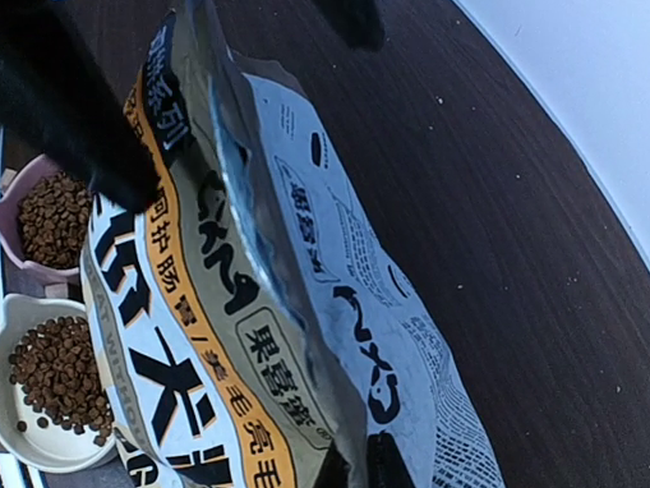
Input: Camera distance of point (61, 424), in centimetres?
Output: about 26.6 centimetres
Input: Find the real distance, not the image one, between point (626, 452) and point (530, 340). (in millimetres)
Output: about 181 millimetres
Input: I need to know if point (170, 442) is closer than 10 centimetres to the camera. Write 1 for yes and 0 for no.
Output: 0
